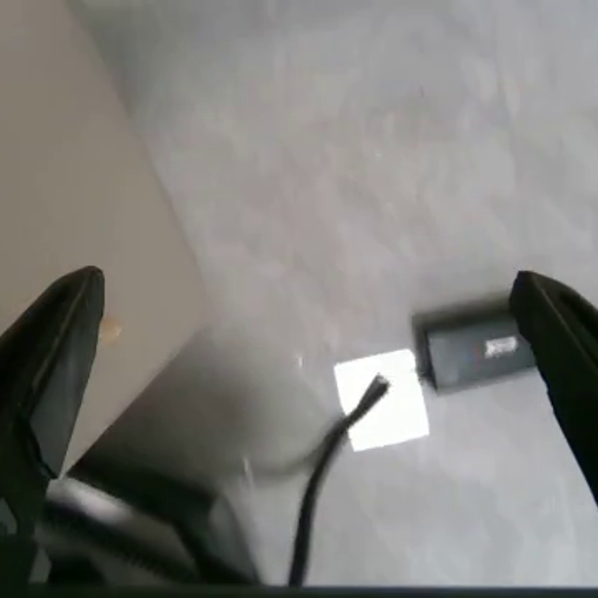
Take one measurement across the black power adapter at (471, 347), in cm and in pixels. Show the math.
Physical size ≈ 11.7 cm
Edges: (462, 306), (481, 385)
Size in pixels = √((481 − 462)² + (385 − 306)²) = 81 px
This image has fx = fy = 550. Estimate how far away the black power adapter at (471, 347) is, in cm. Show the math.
Depth = focal length × physical size / size in pixels = 550 × 11.7 / 81 = 79.4 cm
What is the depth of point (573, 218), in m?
0.79
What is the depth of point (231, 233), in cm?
79.1
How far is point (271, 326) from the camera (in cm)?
80.5
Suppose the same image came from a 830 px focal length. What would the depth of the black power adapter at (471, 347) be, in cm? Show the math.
Depth = focal length × physical size / size in pixels = 830 × 11.7 / 81 = 119.9 cm
